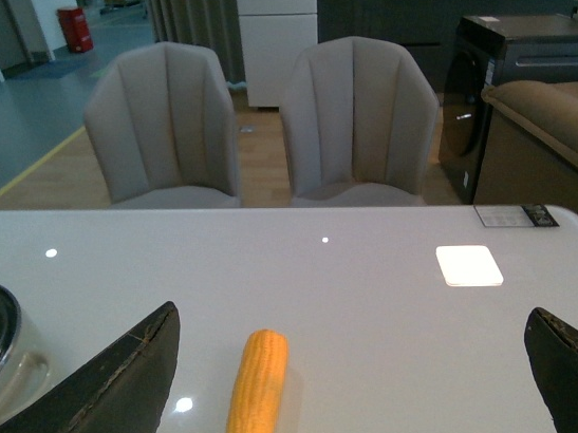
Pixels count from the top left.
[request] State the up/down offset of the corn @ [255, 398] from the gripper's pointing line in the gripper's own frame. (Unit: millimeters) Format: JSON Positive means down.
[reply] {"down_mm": 284}
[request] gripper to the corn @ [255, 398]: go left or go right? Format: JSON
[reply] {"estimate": "left"}
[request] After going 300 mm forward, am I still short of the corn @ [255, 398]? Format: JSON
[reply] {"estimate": false}
